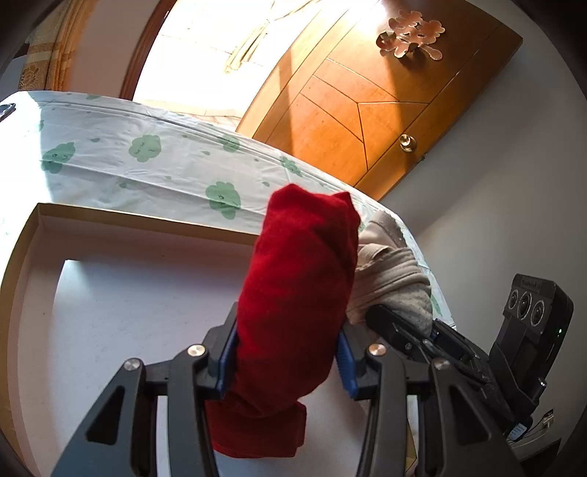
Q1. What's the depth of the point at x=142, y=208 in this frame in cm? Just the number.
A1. 13.6

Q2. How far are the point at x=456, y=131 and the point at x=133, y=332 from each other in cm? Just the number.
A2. 82.4

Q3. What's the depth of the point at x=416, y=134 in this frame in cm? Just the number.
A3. 52.1

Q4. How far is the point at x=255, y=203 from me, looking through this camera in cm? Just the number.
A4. 21.8

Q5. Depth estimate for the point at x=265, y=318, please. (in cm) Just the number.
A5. 7.0

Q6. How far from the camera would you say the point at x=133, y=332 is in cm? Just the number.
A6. 9.0

